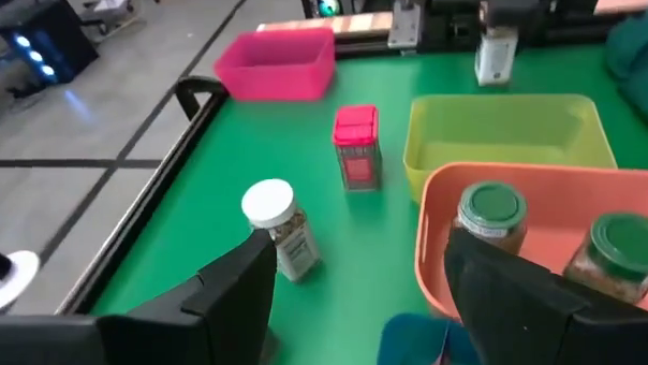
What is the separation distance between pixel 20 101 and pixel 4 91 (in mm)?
142

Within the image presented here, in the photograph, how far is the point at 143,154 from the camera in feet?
7.104

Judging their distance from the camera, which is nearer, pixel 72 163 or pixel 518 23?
pixel 518 23

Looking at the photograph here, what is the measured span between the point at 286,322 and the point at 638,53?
1.817ft

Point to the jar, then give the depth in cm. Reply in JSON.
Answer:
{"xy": [281, 229], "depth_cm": 30.3}

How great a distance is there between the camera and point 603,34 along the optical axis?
553mm

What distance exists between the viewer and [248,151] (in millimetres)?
538

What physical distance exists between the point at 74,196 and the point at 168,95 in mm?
1000

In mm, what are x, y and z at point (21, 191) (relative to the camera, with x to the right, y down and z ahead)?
(-1880, 57, 2152)

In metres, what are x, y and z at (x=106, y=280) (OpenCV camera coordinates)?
(-0.259, 0.117, 0.411)

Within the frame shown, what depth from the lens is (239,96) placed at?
25.39 inches

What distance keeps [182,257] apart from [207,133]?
9.76 inches

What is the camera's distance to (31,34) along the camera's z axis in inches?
111.82

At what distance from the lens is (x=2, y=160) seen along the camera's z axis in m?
2.462

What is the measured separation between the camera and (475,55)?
0.544 metres

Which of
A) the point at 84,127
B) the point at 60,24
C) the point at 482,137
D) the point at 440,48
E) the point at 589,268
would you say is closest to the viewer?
the point at 589,268

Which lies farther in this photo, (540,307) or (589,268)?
(589,268)

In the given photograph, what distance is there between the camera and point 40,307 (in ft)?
4.987
